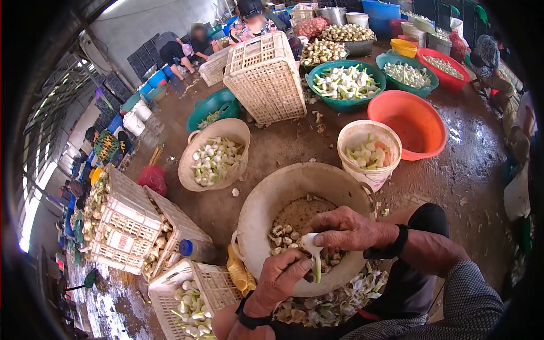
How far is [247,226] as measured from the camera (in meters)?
0.705

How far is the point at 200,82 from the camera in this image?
243.3 cm

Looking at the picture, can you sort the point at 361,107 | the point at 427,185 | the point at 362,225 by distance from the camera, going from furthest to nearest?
1. the point at 361,107
2. the point at 427,185
3. the point at 362,225

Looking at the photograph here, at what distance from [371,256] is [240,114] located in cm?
138.8

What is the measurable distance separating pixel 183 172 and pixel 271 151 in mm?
590

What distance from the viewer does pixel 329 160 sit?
90.9 cm

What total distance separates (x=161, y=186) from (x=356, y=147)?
4.043 ft

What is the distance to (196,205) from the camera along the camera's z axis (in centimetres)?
104.0

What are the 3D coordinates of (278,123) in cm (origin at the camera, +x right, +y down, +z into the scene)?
(0.7, -35.7, 116.5)

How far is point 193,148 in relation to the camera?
3.741 feet

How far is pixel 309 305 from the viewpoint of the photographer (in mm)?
501

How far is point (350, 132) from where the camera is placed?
2.358 feet

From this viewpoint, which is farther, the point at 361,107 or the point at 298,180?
the point at 361,107

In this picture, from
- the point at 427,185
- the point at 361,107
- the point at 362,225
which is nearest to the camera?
the point at 362,225

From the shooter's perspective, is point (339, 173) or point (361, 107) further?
point (361, 107)

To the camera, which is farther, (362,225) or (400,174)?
(400,174)

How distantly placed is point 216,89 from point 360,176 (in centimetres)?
214.6

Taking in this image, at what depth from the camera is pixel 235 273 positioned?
663 millimetres

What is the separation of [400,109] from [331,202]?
28.94 inches

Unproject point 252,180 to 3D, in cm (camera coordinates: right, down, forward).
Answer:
(-14.2, 2.7, 98.4)

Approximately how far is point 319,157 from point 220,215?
0.647 metres

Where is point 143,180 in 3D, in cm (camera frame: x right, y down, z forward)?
(-91.4, 3.4, 92.8)

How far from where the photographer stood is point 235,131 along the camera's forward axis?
1119 millimetres
